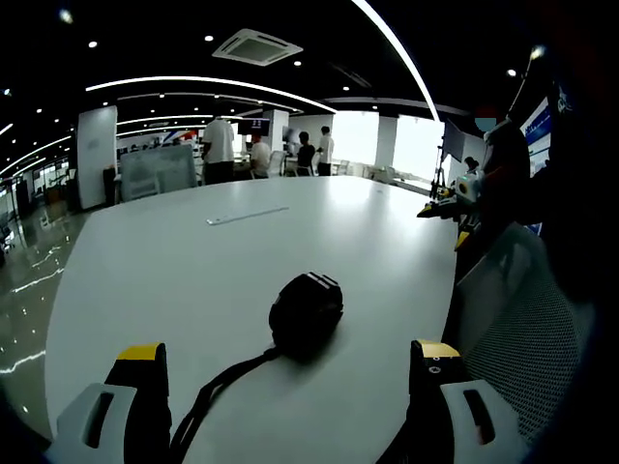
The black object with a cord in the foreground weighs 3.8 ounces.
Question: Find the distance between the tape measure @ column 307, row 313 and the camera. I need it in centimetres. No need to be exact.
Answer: 20 cm

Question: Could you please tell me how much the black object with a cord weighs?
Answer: The black object with a cord weighs 3.8 ounces.

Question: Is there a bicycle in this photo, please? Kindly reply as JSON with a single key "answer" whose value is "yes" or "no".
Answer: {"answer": "no"}

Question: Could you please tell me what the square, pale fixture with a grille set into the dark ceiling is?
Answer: It is a ceiling air vent.

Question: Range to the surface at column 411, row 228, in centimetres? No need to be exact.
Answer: 61 cm

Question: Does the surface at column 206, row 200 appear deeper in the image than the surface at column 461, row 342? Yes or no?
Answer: yes

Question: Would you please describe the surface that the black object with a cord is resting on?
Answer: It is resting on a large, smooth white tabletop.

